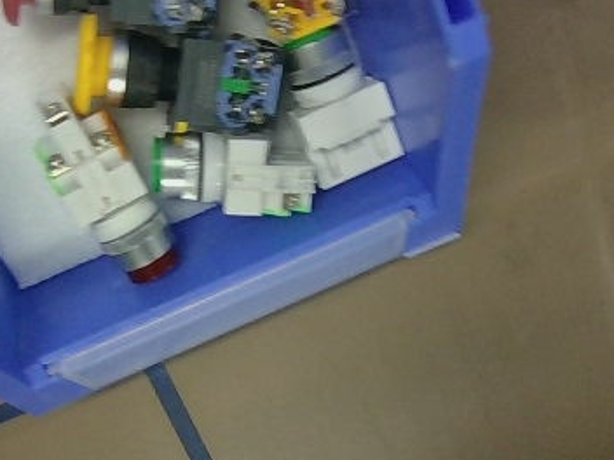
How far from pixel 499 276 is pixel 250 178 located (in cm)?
16.1

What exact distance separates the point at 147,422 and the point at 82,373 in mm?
99

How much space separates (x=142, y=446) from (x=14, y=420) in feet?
0.210

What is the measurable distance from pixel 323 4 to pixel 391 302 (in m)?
0.167

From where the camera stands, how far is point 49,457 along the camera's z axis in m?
0.397

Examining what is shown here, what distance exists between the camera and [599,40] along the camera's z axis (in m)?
0.396

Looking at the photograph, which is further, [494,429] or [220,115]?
[494,429]

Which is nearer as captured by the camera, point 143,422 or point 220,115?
point 220,115

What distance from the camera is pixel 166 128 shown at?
1.082 ft

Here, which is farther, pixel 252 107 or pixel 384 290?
pixel 384 290

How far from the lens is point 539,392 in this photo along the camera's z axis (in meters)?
0.437

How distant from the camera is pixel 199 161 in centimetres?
32.4

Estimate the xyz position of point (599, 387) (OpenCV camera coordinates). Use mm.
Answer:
(157, 85, 443)

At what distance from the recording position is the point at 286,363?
411 mm

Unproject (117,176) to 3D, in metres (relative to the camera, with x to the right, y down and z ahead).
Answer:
(-0.075, -0.021, 0.315)

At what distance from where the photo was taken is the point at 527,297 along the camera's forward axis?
1.385 ft

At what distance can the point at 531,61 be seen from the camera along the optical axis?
1.286 feet

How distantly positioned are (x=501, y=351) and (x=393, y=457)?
80mm

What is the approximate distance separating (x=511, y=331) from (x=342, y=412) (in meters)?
0.097

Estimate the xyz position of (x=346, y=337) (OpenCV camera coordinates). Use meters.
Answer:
(0.020, 0.054, 0.411)

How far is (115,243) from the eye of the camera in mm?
321
